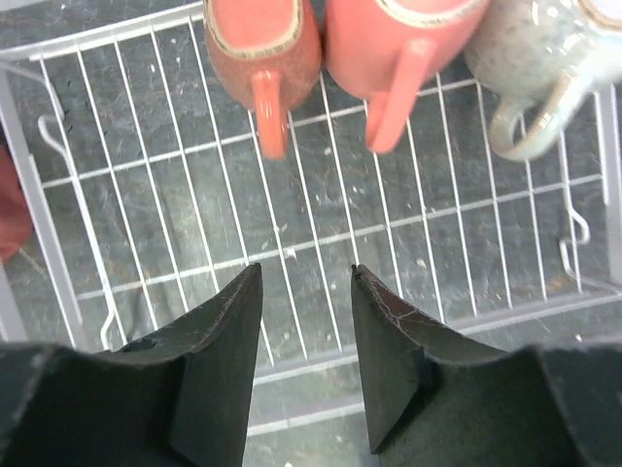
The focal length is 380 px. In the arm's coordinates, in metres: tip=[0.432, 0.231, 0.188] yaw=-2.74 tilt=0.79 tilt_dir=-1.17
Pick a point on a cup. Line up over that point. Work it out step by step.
Cup: at (549, 53)
Going straight down, the gripper lands at: (305, 235)
Gap right in the picture: about 0.126 m
Gap up in the picture: about 0.106 m
Picture right, in the arm's axes = (cos(yaw), sin(yaw)) = (cos(-2.74), sin(-2.74)) = (-0.920, -0.391)
Picture up, in the arm's axes = (-sin(yaw), cos(yaw)) = (0.391, -0.920)
Move = gap right * picture right + gap up * picture up = 0.126 * (-0.920, -0.391) + 0.106 * (0.391, -0.920) = (-0.074, -0.147) m
Target = tip + move = (0.432, 0.231) + (-0.074, -0.147) = (0.358, 0.084) m
Length of the move = sqrt((-0.074)^2 + (-0.147)^2) = 0.165 m
Lined up before moving (within 0.02 m)? 0.165 >= 0.02, so no
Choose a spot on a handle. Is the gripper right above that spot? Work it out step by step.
Handle: at (390, 109)
Going straight down, the gripper lands at: (305, 235)
Gap right in the picture: about 0.043 m
Gap up in the picture: about 0.075 m
Picture right, in the arm's axes = (cos(yaw), sin(yaw)) = (cos(-2.74), sin(-2.74)) = (-0.920, -0.391)
Picture up, in the arm's axes = (-sin(yaw), cos(yaw)) = (0.391, -0.920)
Move = gap right * picture right + gap up * picture up = 0.043 * (-0.920, -0.391) + 0.075 * (0.391, -0.920) = (-0.010, -0.086) m
Target = tip + move = (0.432, 0.231) + (-0.010, -0.086) = (0.422, 0.145) m
Length of the move = sqrt((-0.010)^2 + (-0.086)^2) = 0.087 m
Lined up (within 0.02 m)? 0.087 >= 0.02, so no
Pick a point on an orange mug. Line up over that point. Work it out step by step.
Orange mug: at (264, 49)
Going straight down, the gripper lands at: (305, 235)
Gap right in the picture: about -0.019 m
Gap up in the picture: about 0.097 m
Picture right, in the arm's axes = (cos(yaw), sin(yaw)) = (cos(-2.74), sin(-2.74)) = (-0.920, -0.391)
Picture up, in the arm's axes = (-sin(yaw), cos(yaw)) = (0.391, -0.920)
Move = gap right * picture right + gap up * picture up = -0.019 * (-0.920, -0.391) + 0.097 * (0.391, -0.920) = (0.055, -0.082) m
Target = tip + move = (0.432, 0.231) + (0.055, -0.082) = (0.487, 0.149) m
Length of the move = sqrt(0.055^2 + (-0.082)^2) = 0.099 m
Lined up before moving (within 0.02 m)? 0.099 >= 0.02, so no
